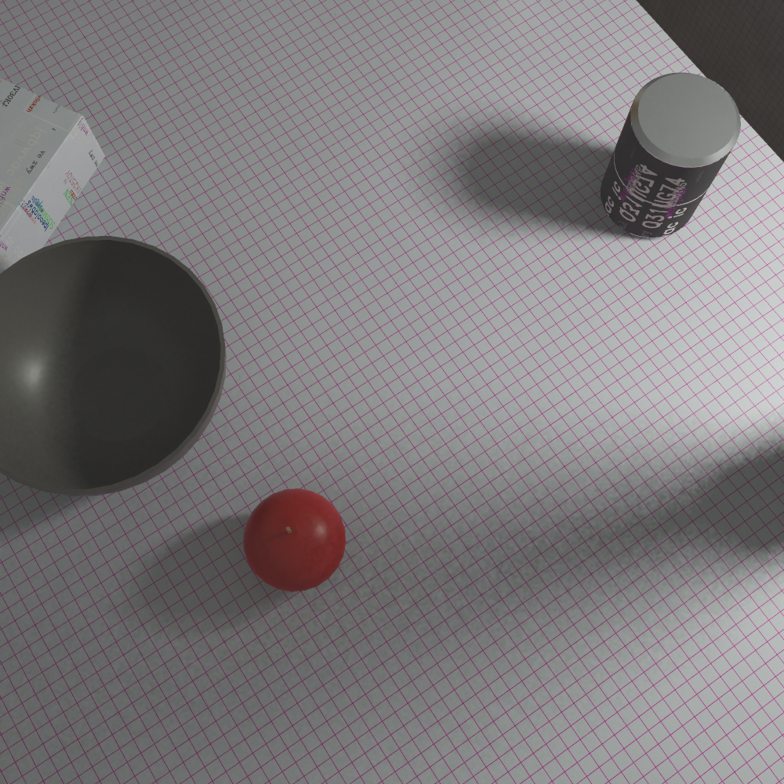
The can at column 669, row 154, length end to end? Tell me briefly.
Around 12.3 centimeters, longest side.
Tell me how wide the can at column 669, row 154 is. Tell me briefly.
7.3 centimeters or so.
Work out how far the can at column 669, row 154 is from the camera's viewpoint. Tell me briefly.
62.9 centimeters or so.
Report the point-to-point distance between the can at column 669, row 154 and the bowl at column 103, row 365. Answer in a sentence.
They're about 42.4 centimeters apart.
